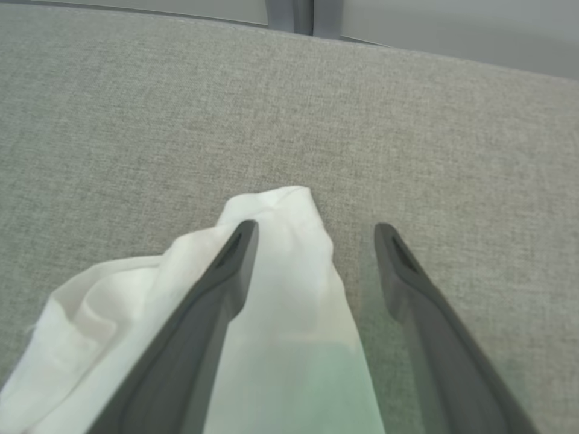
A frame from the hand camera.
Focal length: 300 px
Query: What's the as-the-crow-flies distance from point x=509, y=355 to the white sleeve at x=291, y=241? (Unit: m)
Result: The straight-line distance between point x=509, y=355 and the white sleeve at x=291, y=241 is 0.091m.
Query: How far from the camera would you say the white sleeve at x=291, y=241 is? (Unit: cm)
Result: The distance between the lens and the white sleeve at x=291, y=241 is 11.4cm.
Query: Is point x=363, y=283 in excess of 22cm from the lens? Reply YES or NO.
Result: NO
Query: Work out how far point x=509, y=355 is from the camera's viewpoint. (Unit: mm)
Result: The distance from the camera to point x=509, y=355 is 98mm.
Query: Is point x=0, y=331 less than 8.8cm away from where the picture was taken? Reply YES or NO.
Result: NO
